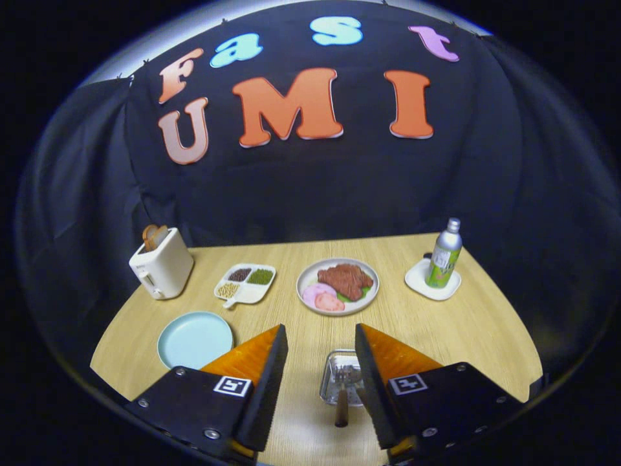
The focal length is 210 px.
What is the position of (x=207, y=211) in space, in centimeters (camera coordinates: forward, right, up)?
(84.5, -45.0, 10.8)

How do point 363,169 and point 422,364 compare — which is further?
point 363,169

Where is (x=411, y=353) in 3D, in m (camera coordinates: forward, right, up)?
(0.086, 0.053, -0.073)

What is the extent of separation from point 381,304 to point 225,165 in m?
0.739

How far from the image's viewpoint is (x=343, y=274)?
52.9cm

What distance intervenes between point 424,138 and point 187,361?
38.59 inches

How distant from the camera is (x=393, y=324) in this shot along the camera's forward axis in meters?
0.390

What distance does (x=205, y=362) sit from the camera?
12.75 inches

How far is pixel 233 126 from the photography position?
2.065 ft

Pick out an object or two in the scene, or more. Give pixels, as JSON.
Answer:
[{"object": "square wire cutlery holder", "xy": [334, 381]}]

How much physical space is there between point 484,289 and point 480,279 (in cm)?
4.9

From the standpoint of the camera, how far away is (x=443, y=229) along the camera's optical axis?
74.5 cm

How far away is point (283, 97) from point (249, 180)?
1.213ft

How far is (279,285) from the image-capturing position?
568 mm

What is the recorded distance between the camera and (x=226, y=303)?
1.602 feet

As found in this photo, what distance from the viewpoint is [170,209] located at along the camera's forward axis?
0.862 meters

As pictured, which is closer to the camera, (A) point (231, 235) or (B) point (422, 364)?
(B) point (422, 364)

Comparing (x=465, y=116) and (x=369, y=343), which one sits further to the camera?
(x=465, y=116)
